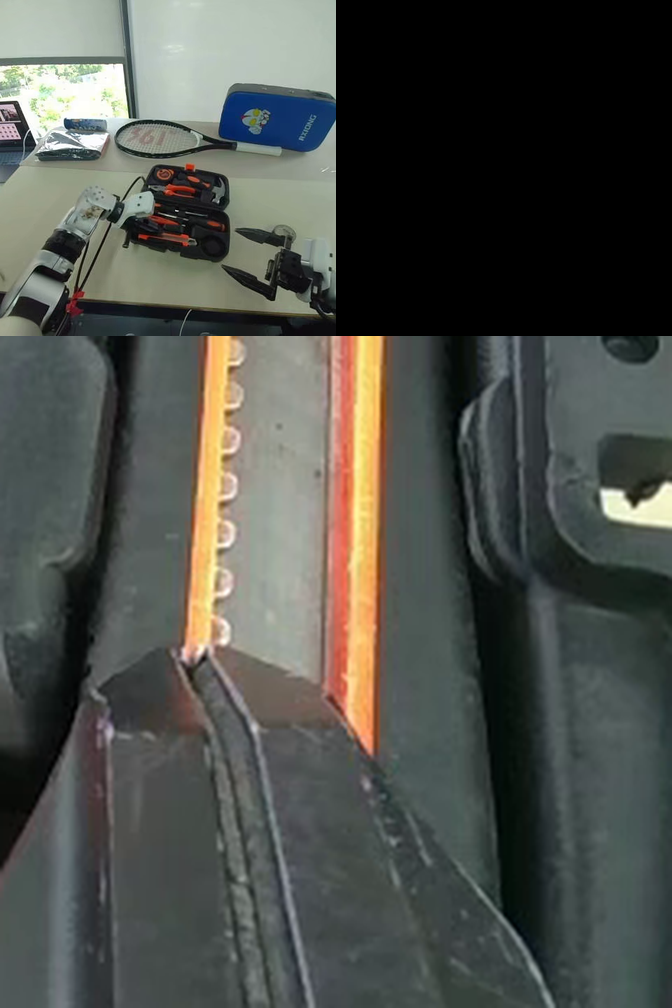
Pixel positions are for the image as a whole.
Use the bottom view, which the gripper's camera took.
Subtracting the depth of the spot at pixel 300,792 from that of the spot at pixel 459,801 gives three centimetres.
From the lens, the orange-black utility knife at 300,399 is about eleven centimetres away.
Measured from the camera, the spot at pixel 657,659 is eleven centimetres away.
From the look of it, the spot at pixel 5,496 is ten centimetres from the camera.
From the lens, the spot at pixel 488,691 is about eleven centimetres away.
The spot at pixel 378,354 lies at a distance from the spot at pixel 5,496 of about four centimetres.
